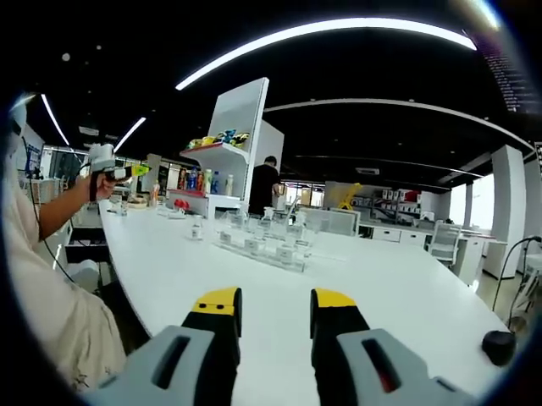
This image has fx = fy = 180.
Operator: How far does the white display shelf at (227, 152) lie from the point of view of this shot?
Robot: 128 centimetres
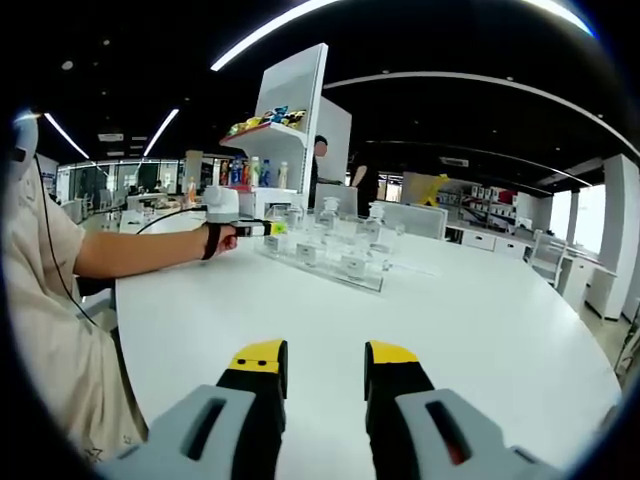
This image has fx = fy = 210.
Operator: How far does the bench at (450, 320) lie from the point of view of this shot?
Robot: 28 centimetres
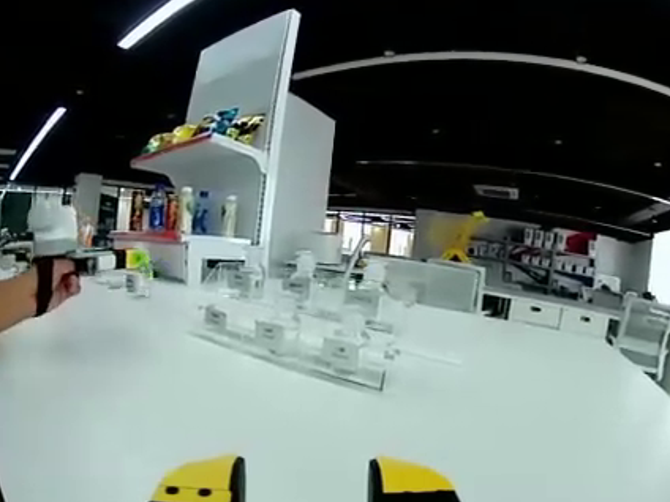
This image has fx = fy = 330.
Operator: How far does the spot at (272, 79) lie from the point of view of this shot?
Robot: 134 centimetres
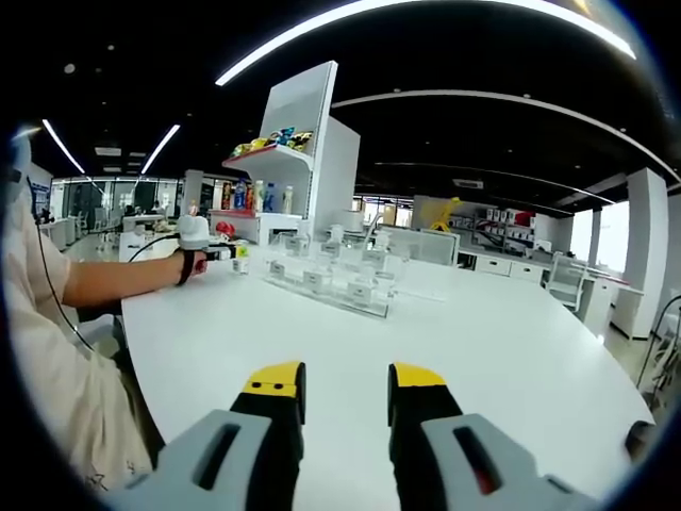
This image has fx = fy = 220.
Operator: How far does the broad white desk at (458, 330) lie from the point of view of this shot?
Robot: 37 centimetres
